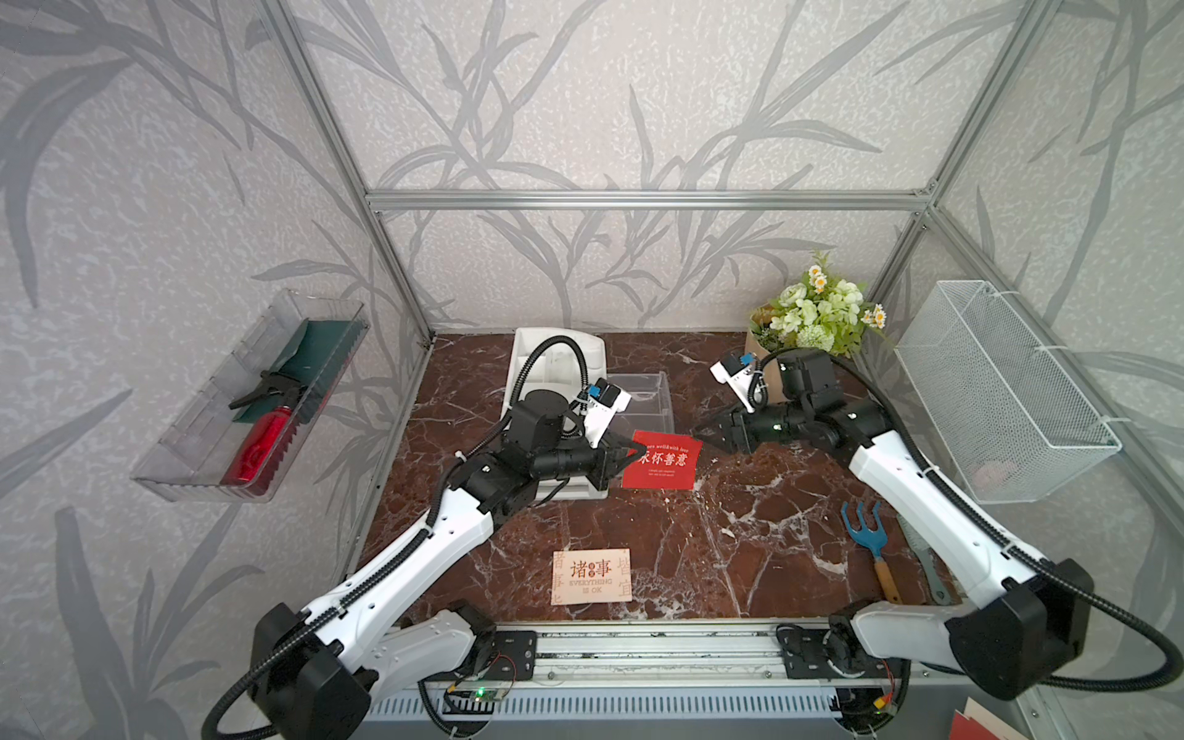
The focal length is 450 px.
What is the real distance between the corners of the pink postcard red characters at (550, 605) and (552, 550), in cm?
9.2
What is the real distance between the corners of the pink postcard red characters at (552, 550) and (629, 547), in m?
0.145
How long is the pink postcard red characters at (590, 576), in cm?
14.4
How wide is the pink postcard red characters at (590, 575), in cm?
9.0
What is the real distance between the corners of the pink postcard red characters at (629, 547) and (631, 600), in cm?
8.9
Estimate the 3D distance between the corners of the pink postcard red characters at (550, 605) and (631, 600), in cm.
14.2
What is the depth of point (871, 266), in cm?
111.9
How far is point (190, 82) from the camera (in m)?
0.599
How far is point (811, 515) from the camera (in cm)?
90.8
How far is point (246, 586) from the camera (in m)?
0.690
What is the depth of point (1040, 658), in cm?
42.1
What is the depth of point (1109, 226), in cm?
63.8
